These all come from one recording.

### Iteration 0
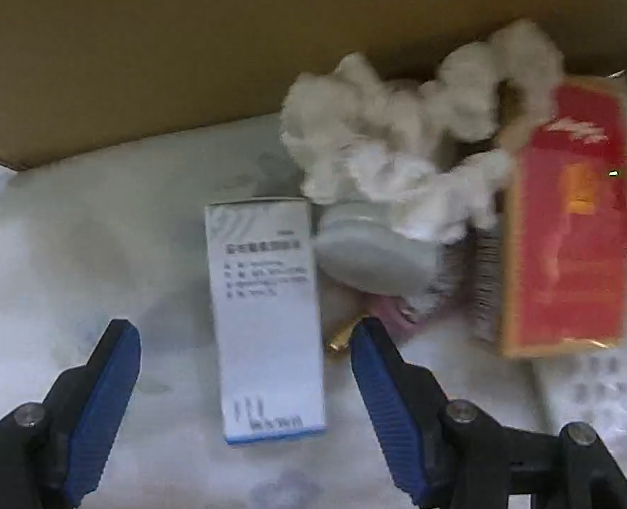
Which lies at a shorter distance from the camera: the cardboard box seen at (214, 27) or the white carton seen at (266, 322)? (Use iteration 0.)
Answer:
The cardboard box

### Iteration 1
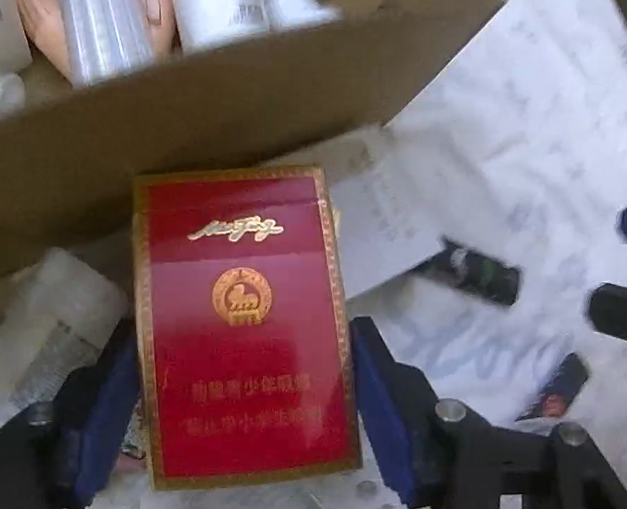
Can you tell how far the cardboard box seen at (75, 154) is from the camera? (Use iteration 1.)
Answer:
Roughly 8.0 centimeters
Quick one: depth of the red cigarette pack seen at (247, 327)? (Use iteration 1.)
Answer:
Roughly 10.8 centimeters
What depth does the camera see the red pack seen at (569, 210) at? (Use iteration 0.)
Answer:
Roughly 11.1 centimeters
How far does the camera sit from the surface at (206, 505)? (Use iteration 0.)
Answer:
Roughly 12.2 centimeters
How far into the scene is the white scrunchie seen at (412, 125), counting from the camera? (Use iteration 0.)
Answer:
Roughly 10.0 centimeters
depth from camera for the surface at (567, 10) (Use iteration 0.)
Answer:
Roughly 8.9 centimeters
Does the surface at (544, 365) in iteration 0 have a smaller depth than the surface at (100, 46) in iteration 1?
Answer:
No
